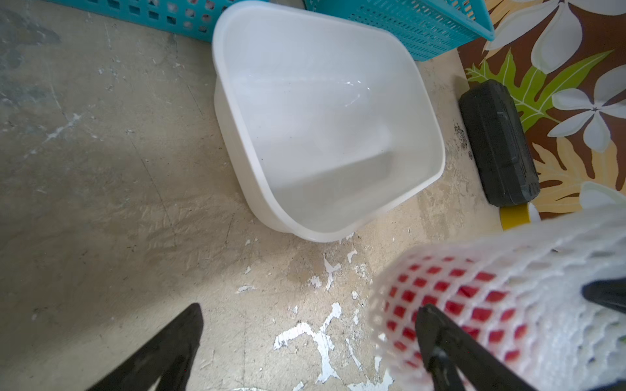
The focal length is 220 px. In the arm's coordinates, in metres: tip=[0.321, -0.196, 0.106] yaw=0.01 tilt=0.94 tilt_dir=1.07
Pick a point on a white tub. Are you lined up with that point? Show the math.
White tub: pixel (329, 125)
Going straight down, the gripper lands at: (245, 296)
Gap right in the image ≈ 0.079 m
Gap up in the image ≈ 0.164 m
Image right, in the arm's axes = (cos(yaw), sin(yaw)) = (cos(0.01), sin(0.01)) = (1.000, 0.010)
Image up, in the arm's axes = (-sin(yaw), cos(yaw)) = (-0.010, 1.000)
Move = gap right × image right + gap up × image up = 0.079 × (1.000, 0.010) + 0.164 × (-0.010, 1.000) = (0.077, 0.165) m
Goal = tip + move = (0.321, -0.196) + (0.077, 0.165) = (0.398, -0.031) m
Distance to move = √(0.077² + 0.165²) = 0.182 m
Lined up (within 0.02 m)? 0.182 ≥ 0.02, so no
